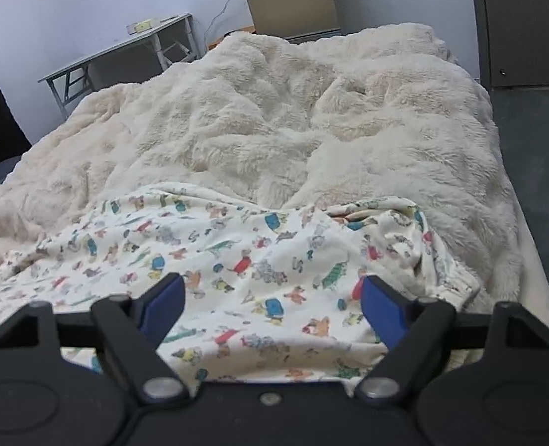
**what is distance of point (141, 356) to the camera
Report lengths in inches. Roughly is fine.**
Approx. 3 in

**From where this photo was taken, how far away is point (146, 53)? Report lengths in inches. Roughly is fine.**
Approx. 76 in

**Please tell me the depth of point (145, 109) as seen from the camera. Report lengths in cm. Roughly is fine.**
Approx. 105 cm

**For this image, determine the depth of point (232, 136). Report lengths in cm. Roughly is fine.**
Approx. 47 cm

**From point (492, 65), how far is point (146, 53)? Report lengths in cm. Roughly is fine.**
Approx. 196 cm

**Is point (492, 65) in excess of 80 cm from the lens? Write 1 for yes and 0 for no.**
1

